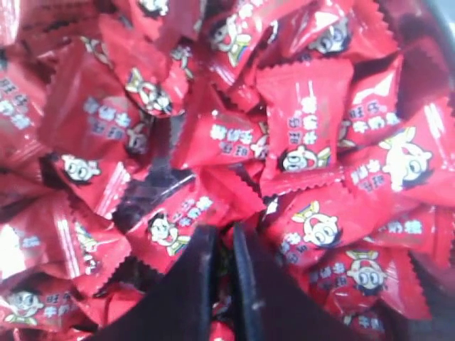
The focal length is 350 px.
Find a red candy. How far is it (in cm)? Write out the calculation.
Position in the image: (306, 115)
Opposite edges: (304, 62), (308, 186)
Size in pixels = sqrt((308 - 304)**2 + (186 - 62)**2) = 124 px
Actual size ~ 4.0 cm
Depth = focal length * actual size / size in pixels = 350 * 4.0 / 124 = 11.3 cm
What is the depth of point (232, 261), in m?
0.100
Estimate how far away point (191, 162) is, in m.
0.110
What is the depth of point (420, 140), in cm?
10.0
